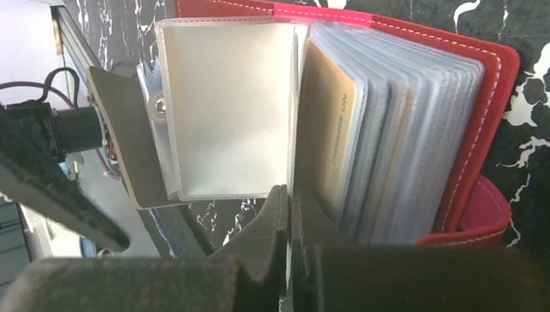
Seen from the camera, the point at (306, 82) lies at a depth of 132 mm.
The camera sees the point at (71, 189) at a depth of 131 mm.
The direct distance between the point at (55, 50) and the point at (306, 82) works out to 770 mm.
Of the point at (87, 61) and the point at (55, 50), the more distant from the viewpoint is the point at (55, 50).
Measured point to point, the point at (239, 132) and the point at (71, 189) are 66 mm apart.
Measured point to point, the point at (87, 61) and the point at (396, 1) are 578 mm apart.
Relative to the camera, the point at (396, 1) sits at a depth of 134 mm.
